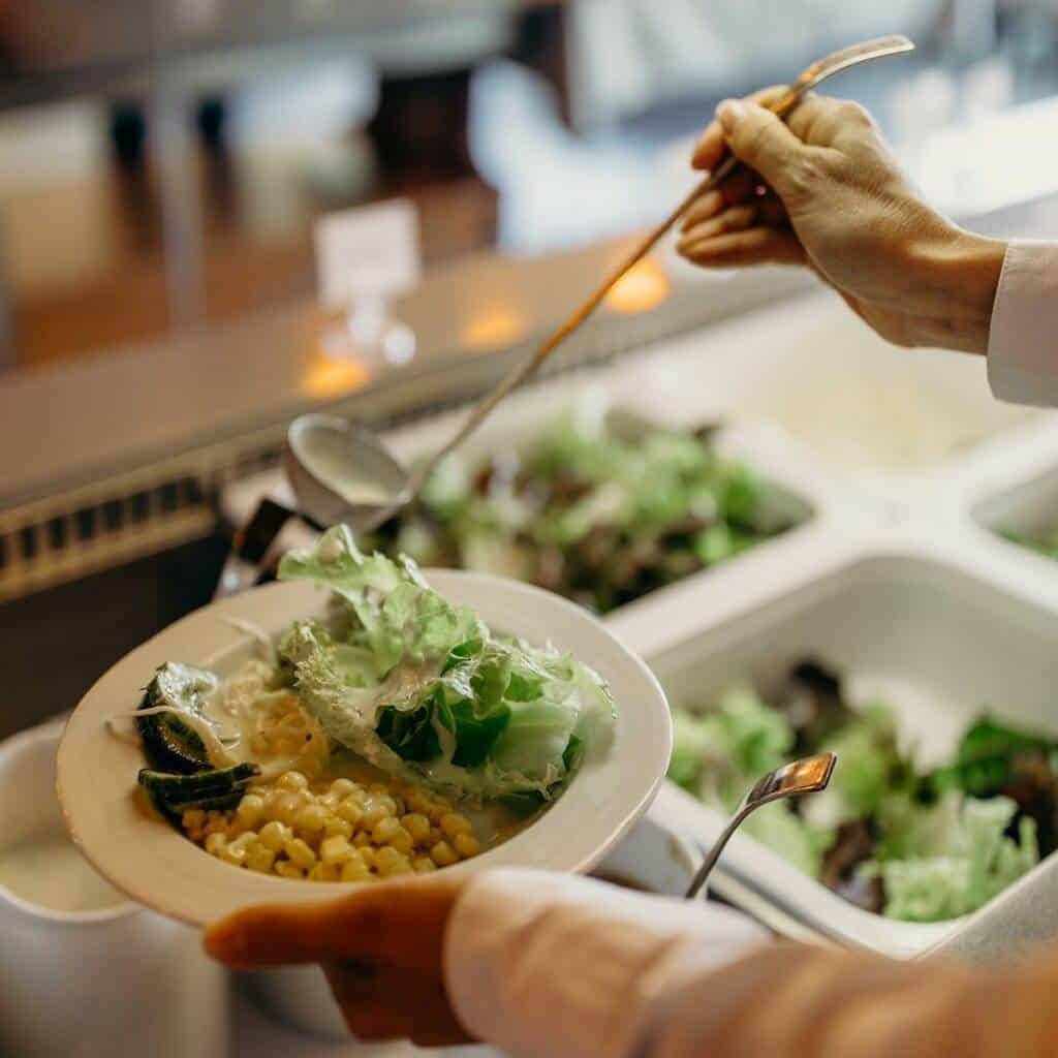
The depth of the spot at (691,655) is 44.8 inches.
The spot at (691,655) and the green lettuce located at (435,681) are 15.2 inches apart.
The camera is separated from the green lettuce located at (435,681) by 30.4 inches.
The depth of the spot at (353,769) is 31.2 inches.
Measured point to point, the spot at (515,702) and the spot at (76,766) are 6.4 inches apart.
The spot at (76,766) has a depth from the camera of 30.0 inches.
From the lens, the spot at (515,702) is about 30.7 inches away.
